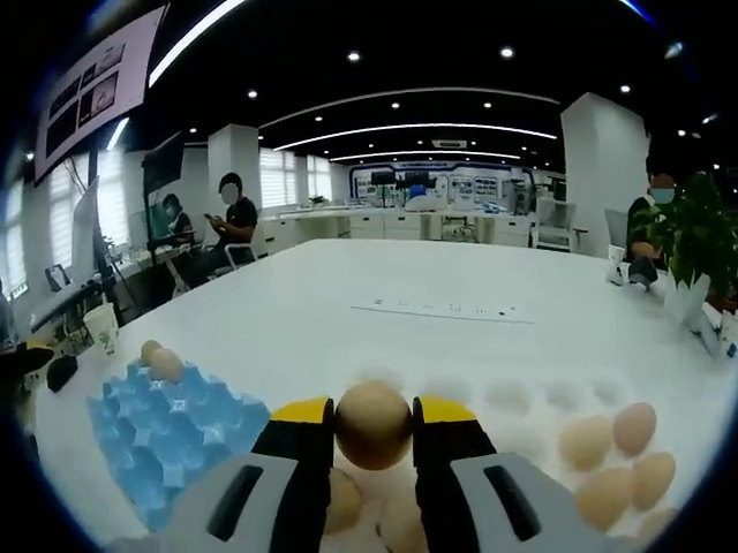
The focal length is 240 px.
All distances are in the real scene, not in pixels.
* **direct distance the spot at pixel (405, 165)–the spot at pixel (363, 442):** 6.5 m
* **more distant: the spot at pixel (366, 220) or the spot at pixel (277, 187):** the spot at pixel (277, 187)
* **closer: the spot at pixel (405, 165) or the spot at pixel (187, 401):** the spot at pixel (187, 401)
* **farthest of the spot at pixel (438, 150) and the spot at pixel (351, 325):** the spot at pixel (438, 150)
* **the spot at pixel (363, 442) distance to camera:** 0.1 m
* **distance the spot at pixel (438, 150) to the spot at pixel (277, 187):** 4.2 m
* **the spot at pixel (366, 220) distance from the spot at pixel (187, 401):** 2.7 m
